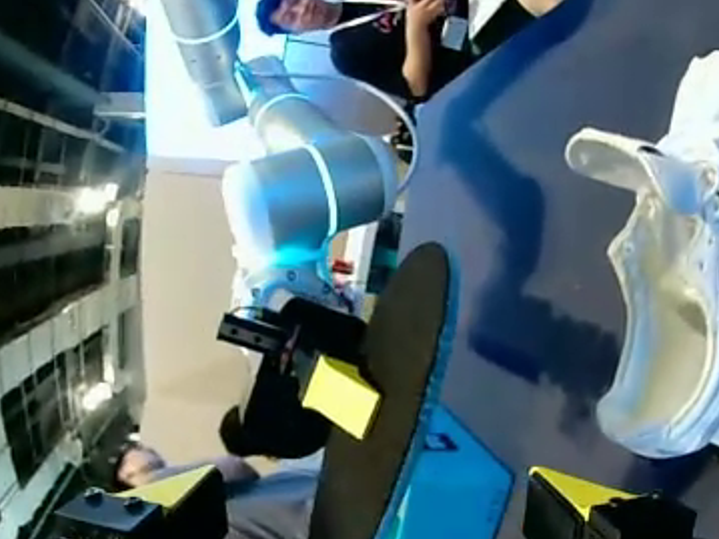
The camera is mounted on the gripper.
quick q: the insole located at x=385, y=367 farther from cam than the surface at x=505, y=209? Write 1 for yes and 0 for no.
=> 0
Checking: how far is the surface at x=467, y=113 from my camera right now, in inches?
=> around 30.0in
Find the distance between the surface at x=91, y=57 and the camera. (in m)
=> around 4.155m
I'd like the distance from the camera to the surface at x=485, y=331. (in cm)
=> around 59.5cm
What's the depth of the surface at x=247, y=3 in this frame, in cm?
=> around 148.4cm
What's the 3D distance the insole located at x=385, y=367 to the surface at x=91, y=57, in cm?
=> around 599.9cm
